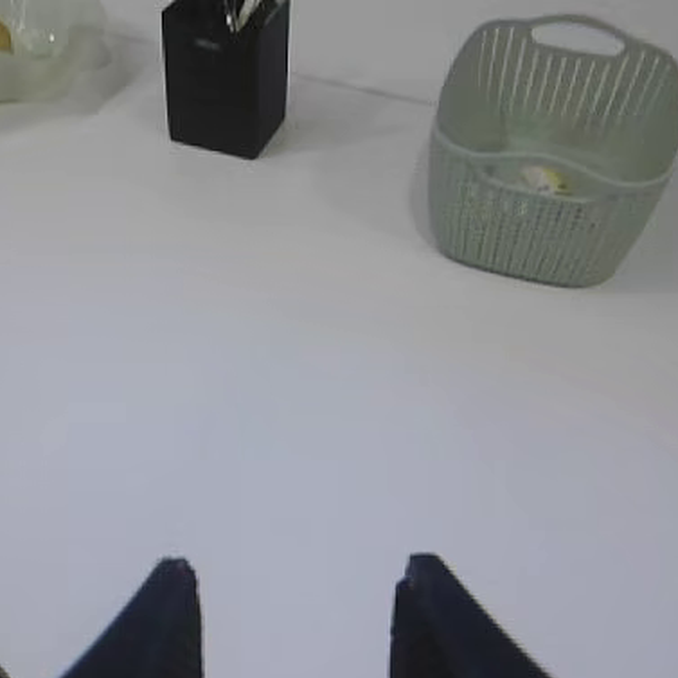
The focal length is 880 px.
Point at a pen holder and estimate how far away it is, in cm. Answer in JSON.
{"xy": [223, 76], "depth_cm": 64.3}
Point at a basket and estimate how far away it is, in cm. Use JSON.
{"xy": [556, 142], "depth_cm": 70.7}
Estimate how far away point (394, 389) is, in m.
0.519
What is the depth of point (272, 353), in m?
0.536
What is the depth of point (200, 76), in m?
0.650
